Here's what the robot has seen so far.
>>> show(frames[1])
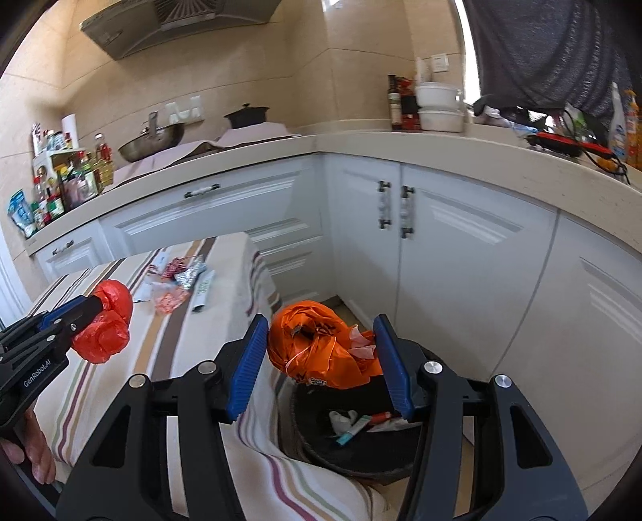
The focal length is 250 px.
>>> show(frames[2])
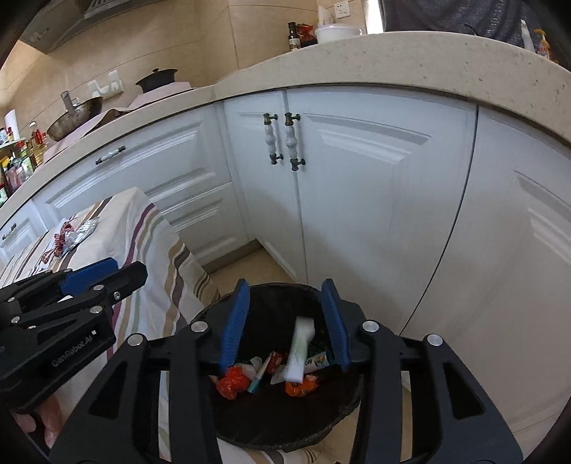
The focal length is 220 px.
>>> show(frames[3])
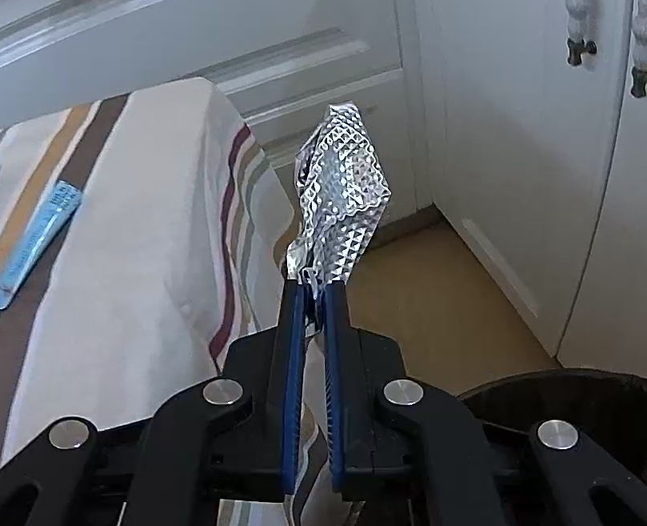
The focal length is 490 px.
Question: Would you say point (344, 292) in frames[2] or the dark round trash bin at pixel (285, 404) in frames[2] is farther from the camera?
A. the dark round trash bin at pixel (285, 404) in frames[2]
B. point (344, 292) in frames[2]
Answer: B.

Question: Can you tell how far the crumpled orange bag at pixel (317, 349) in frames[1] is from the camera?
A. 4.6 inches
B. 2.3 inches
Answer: A.

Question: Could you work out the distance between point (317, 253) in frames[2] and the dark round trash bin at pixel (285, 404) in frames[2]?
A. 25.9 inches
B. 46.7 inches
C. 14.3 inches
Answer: C.

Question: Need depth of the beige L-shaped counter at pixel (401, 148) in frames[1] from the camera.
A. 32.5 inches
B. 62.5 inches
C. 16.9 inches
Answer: C.

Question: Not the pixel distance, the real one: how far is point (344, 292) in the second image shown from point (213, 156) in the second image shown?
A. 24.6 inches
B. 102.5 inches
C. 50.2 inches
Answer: A.

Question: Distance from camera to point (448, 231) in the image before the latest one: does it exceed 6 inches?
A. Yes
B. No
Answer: A.

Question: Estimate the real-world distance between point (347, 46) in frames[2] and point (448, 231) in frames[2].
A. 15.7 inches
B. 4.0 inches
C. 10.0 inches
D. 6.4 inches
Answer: C.

